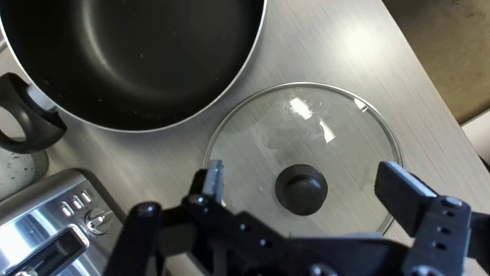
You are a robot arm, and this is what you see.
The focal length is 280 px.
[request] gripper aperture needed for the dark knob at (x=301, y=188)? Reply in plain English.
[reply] I'd say 0.058 meters.
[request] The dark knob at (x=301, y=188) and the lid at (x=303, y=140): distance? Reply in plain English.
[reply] I'd say 0.076 meters.
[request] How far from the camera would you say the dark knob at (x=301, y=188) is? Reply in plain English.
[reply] Somewhere near 0.304 meters.
